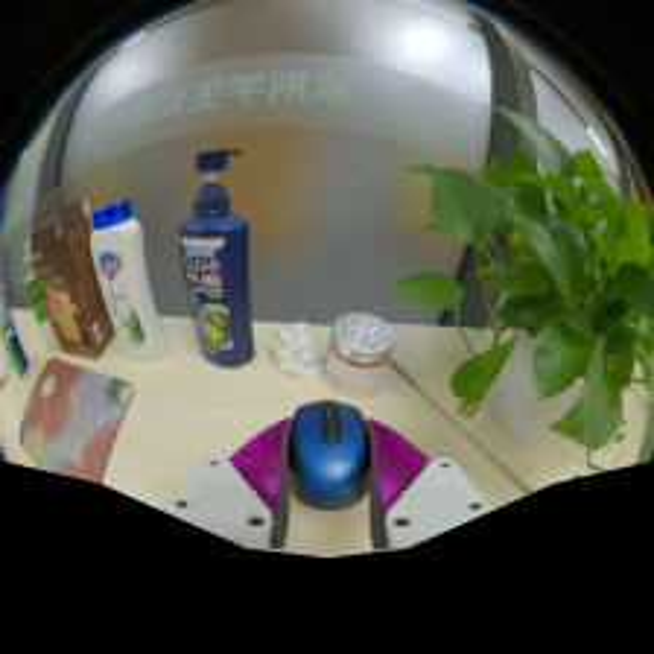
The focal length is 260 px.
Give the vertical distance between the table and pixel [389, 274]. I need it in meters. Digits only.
0.048
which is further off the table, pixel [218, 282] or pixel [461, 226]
pixel [461, 226]
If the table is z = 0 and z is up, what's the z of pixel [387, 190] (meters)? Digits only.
0.198
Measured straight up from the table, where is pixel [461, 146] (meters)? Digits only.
0.315
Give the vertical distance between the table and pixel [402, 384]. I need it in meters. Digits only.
0.000
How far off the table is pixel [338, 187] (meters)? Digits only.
0.189
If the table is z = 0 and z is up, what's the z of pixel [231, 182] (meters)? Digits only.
0.191
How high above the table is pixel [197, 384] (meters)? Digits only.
0.000
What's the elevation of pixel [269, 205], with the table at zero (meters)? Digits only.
0.152
